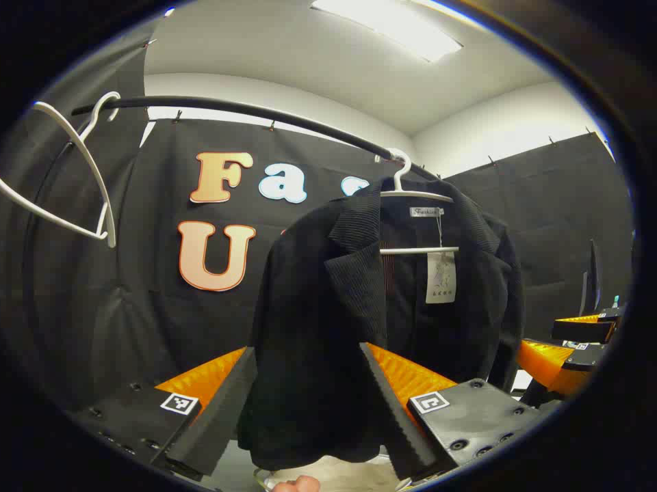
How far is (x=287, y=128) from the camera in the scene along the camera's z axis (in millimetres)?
1161

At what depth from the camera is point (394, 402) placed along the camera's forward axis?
0.07m

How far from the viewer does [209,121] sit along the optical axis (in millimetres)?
909

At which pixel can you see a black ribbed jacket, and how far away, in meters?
(348, 301), 0.229 meters

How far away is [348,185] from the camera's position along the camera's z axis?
1.10 metres

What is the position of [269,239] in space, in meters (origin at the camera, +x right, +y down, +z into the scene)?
(-0.238, -0.030, 0.858)

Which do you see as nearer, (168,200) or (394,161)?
(394,161)

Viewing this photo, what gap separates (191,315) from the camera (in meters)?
0.67

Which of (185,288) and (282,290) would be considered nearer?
(282,290)

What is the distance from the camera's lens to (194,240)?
72.7 centimetres

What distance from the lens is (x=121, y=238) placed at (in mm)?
573

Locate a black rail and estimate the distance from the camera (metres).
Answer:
(254, 111), 0.209 metres

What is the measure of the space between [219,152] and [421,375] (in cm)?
115.4

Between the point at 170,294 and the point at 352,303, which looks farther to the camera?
the point at 170,294

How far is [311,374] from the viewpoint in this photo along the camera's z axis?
0.25m

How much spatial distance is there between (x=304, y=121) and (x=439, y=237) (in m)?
0.26

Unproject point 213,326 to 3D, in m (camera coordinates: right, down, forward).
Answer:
(-0.429, 0.351, 0.699)

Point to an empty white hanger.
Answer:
[74, 178]

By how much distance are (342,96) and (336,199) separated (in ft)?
7.54

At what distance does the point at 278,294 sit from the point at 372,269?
125mm
